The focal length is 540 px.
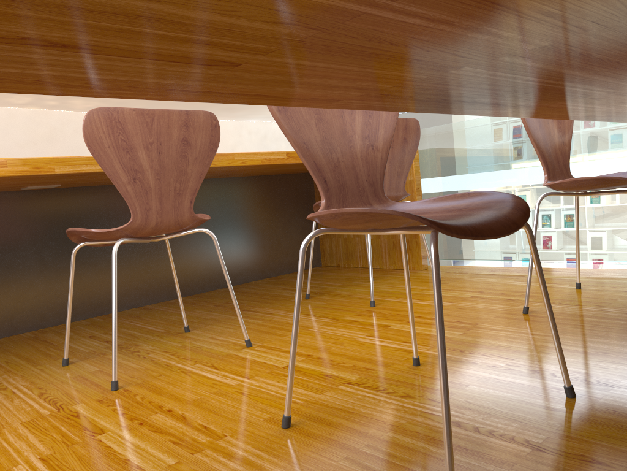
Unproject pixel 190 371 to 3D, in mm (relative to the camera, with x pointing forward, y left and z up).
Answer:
(1429, 323, -357)

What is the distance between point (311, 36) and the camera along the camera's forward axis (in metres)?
0.44

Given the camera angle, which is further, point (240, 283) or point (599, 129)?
point (240, 283)

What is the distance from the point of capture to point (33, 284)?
85.1 inches

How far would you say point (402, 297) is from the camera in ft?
6.92

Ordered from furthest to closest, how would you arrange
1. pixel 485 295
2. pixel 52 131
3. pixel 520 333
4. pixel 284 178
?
pixel 52 131 → pixel 284 178 → pixel 485 295 → pixel 520 333

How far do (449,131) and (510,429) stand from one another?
1947 mm

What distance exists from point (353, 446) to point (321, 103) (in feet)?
1.86

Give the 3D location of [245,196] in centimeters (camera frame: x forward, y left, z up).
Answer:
(286, 36, 20)

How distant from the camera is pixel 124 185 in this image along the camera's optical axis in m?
1.39

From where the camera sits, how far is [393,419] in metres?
1.01

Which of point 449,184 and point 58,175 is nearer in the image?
point 58,175

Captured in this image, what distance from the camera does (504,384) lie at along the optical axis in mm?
1130

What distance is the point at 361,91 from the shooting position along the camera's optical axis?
2.32 feet

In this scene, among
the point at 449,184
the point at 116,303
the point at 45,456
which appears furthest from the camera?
the point at 449,184

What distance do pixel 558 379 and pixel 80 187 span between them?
1.95 metres

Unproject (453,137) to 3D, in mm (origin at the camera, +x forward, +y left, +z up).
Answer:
(2643, -681, 475)

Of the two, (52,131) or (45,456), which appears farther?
(52,131)

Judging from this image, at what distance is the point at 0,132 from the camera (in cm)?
956

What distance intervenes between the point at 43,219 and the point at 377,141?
5.24 feet

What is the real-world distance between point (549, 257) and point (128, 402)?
1894 millimetres

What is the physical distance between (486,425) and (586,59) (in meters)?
0.62

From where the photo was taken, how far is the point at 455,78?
68cm
